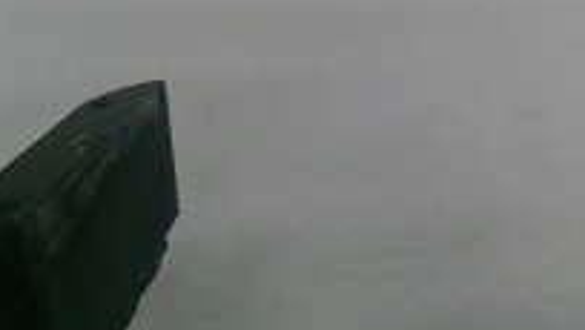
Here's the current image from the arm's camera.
Input: Tell me how far into the scene the point at (540, 213) sits, measured from the camera. In centimeters, please. Just the number.
Output: 13
Input: Pick the nearer of the point at (580, 328) and the point at (529, 110).
Output: point at (580, 328)
Input: depth from camera for the point at (139, 96)
In centimeters, please. Just the number.
Output: 9
Input: Could you tell me how far apart the point at (534, 162) and the point at (276, 10) really are (centimeters)? Just the number.
Output: 7
Input: How far is the point at (139, 96) from the point at (529, 110) (centimeters)? Just the number.
Output: 9
Input: Where along the depth axis is the point at (534, 162), counting from the camera (centimeters)? Just the number.
Output: 13
Input: What's the camera's distance to the point at (276, 10) (centimeters)? Just the number.
Output: 15
